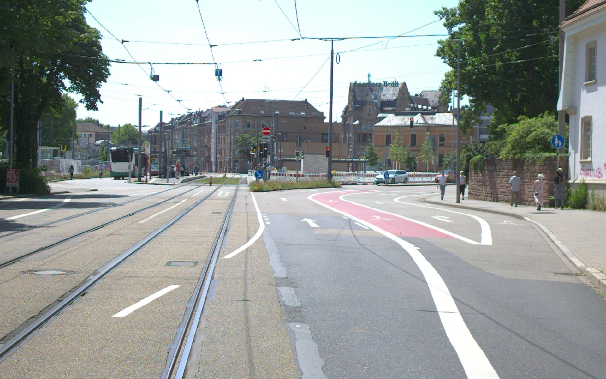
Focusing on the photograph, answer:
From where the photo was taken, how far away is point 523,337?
10853 mm

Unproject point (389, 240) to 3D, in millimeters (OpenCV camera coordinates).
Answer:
(2002, 1221, 24364)

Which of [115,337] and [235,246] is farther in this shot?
[235,246]

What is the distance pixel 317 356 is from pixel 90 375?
2010 mm

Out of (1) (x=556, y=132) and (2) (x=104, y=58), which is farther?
(2) (x=104, y=58)

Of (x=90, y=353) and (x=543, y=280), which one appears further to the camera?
(x=543, y=280)

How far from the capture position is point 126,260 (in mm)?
16839

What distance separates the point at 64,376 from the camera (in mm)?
7668

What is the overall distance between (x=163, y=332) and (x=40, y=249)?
9243mm

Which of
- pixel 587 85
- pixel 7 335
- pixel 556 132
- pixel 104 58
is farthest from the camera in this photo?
pixel 104 58

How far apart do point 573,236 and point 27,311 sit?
2102cm

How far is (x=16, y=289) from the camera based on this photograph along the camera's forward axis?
40.9ft

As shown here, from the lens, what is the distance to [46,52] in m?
46.7

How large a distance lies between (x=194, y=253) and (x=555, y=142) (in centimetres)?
3735

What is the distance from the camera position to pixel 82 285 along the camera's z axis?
13.4 m

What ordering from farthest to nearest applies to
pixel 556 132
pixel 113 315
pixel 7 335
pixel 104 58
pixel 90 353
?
pixel 104 58 → pixel 556 132 → pixel 113 315 → pixel 7 335 → pixel 90 353

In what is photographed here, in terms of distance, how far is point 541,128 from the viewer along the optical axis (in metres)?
53.1

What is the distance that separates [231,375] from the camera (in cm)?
796

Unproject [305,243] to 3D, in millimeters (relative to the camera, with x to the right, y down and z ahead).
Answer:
(102, 1170, 22250)

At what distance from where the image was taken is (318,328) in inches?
408

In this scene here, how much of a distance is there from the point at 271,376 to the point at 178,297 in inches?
178

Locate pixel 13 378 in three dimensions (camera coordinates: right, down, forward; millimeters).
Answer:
(-2002, 1334, 7531)

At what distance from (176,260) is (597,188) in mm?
31430
